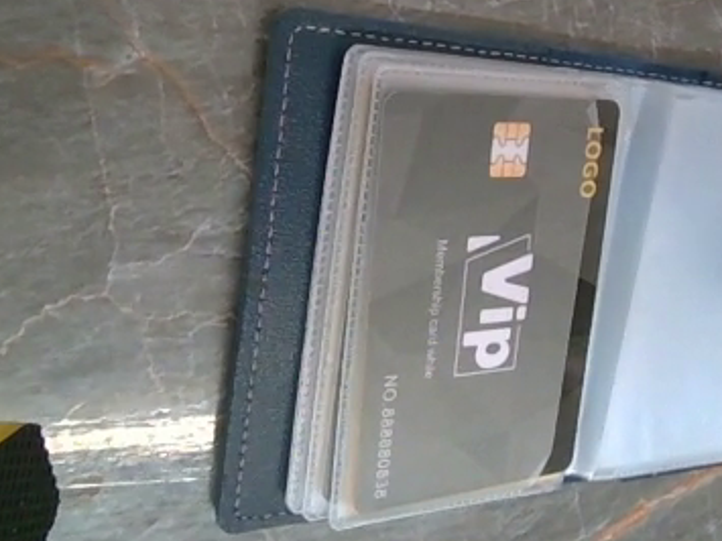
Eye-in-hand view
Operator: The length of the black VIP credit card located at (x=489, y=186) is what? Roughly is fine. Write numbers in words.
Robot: Nine centimetres
